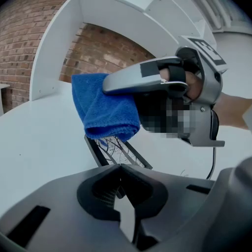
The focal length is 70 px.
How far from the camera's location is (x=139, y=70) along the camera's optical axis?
0.086 m

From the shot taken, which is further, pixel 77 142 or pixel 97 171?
pixel 77 142

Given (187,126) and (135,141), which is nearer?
(187,126)

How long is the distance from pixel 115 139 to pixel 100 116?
0.125 m

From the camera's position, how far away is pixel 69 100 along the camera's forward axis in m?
0.331

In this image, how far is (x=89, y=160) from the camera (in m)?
0.131

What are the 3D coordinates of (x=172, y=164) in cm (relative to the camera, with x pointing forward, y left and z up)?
(26.4, -19.4, -15.5)

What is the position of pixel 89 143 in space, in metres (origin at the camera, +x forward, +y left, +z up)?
(0.152, 0.081, -0.039)

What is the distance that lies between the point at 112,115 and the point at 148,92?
2.52 inches

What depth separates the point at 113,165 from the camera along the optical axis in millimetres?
79

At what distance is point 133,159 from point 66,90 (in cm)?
53.7

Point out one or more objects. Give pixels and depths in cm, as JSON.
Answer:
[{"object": "cloth", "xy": [106, 110], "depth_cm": 10.4}]

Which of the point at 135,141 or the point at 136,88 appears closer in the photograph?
the point at 136,88

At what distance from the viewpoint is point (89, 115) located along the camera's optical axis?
10.1cm

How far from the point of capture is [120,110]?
0.103 meters

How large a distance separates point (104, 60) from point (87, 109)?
0.532 meters

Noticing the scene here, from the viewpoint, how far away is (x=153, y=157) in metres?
0.247

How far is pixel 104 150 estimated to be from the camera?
162 millimetres
